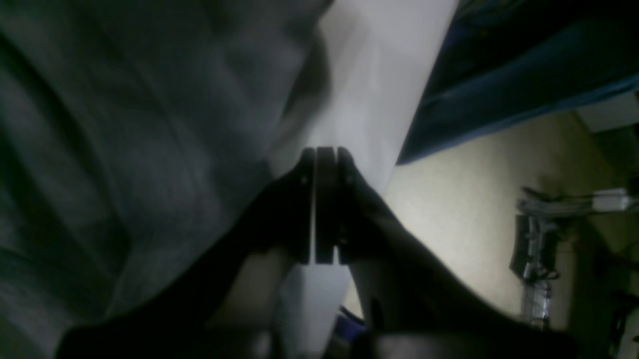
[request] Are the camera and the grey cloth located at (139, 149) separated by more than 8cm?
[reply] Yes.
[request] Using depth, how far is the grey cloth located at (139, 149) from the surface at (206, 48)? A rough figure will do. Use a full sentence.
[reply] A straight line from the grey cloth located at (139, 149) to the surface at (206, 48) would be 7cm long.
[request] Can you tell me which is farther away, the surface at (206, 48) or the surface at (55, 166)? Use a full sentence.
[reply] For the surface at (206, 48) versus the surface at (55, 166), the deeper object is the surface at (206, 48).
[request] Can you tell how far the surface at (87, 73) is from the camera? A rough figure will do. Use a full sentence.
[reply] The surface at (87, 73) sits 12cm from the camera.
